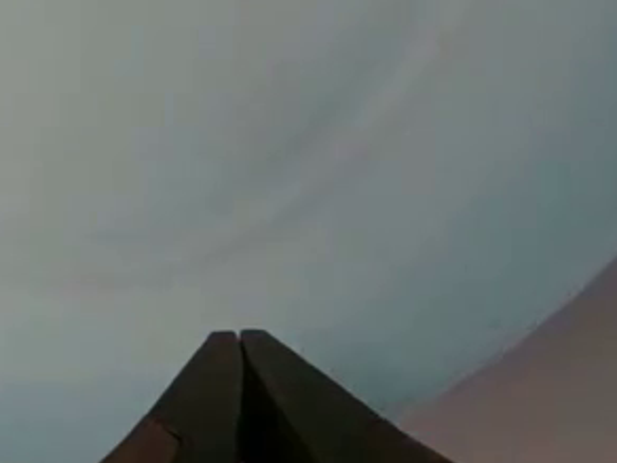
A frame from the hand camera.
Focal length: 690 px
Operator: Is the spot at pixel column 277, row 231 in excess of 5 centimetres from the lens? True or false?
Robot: True
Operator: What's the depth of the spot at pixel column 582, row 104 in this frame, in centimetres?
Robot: 11.3 centimetres
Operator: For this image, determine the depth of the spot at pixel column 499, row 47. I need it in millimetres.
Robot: 115 millimetres
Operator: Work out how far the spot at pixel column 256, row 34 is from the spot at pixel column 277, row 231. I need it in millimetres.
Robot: 36 millimetres
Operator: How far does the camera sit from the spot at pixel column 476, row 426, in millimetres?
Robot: 131 millimetres
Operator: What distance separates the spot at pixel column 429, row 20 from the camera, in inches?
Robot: 4.6 inches
